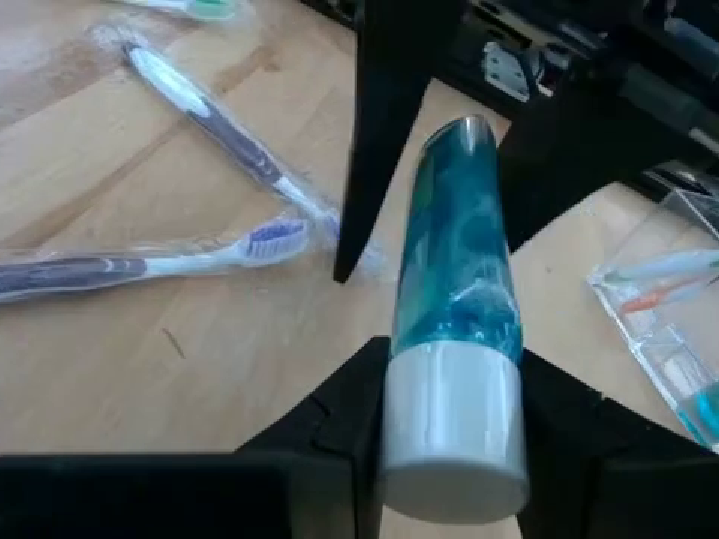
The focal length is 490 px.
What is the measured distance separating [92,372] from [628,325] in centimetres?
28.4

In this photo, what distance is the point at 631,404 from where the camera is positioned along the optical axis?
9.64 inches

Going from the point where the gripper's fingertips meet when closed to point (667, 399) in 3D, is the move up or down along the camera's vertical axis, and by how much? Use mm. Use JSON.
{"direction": "down", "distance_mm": 53}

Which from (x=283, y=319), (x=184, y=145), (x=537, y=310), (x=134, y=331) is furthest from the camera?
(x=537, y=310)

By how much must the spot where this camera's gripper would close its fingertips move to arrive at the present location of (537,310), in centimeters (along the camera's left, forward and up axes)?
(-8.3, 15.9, -0.4)

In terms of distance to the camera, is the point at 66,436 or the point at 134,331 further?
the point at 134,331

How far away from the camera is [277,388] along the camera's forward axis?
17.0 centimetres

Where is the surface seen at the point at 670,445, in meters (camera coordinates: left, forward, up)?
(-0.039, 0.058, -0.022)

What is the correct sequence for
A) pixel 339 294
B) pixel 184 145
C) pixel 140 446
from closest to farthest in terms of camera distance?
pixel 140 446
pixel 339 294
pixel 184 145

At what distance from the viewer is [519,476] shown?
0.067 meters

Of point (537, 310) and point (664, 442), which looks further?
point (537, 310)

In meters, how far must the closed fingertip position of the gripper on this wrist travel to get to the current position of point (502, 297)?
0.028

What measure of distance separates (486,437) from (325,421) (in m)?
0.023

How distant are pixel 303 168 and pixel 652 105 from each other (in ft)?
0.606

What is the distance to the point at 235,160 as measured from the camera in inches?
9.68

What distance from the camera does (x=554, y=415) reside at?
68mm

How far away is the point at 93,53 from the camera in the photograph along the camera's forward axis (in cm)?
26.0

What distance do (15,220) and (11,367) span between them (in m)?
0.059

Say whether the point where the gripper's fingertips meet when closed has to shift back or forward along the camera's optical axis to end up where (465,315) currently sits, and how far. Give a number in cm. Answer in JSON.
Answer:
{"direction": "back", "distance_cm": 2.8}

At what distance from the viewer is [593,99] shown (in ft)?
0.391

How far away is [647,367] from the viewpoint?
0.270 meters

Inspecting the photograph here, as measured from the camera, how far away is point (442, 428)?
67 millimetres

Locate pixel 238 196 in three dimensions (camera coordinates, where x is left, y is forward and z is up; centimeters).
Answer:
(5.6, 22.9, 3.4)

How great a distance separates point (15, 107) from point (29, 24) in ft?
0.240

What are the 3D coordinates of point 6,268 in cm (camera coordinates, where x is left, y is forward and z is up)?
(10.6, 15.2, 0.0)

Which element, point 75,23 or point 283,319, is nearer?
point 283,319

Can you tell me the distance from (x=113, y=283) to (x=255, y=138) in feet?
0.377
